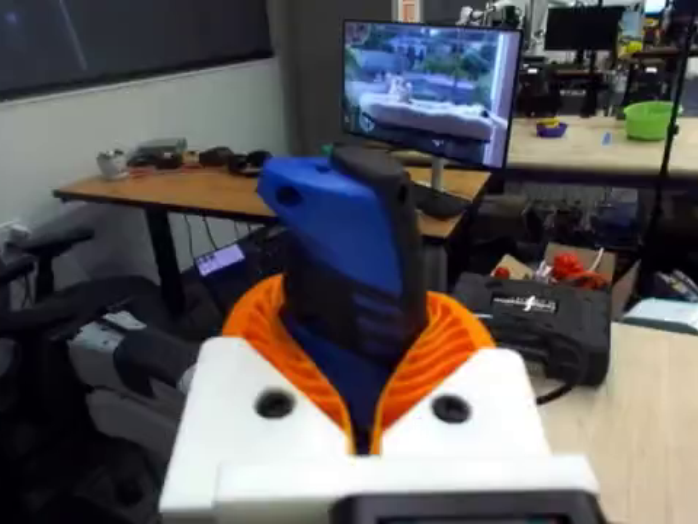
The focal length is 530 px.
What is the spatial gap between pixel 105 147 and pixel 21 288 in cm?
74.5

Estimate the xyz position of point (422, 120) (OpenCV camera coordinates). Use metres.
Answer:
(0.221, -0.428, 1.597)

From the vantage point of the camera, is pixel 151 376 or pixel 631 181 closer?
pixel 151 376

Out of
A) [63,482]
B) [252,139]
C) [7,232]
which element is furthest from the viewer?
[252,139]

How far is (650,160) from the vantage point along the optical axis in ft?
6.559

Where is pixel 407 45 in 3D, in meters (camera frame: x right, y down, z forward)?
(0.171, -0.630, 1.539)

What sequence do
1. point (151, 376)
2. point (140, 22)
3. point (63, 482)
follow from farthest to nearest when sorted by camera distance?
point (140, 22) → point (63, 482) → point (151, 376)

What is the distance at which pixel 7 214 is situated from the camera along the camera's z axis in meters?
2.078

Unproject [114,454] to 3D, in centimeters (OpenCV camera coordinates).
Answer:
(-81.3, 66.8, 184.3)

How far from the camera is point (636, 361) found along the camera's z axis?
755 mm

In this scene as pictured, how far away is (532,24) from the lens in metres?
4.956

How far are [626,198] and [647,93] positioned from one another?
846mm

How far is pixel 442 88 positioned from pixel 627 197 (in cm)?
233.8

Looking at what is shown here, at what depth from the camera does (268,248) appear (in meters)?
1.192

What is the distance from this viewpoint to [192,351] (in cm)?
48.8

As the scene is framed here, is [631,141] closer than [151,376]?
No

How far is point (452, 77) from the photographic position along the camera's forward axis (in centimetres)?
147.0

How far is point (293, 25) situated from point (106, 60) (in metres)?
1.342

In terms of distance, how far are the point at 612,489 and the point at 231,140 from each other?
2944 mm

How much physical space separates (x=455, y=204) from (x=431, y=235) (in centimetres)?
20.1

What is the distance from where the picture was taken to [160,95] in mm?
2655

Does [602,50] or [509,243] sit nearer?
[509,243]

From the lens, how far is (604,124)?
2.601 meters
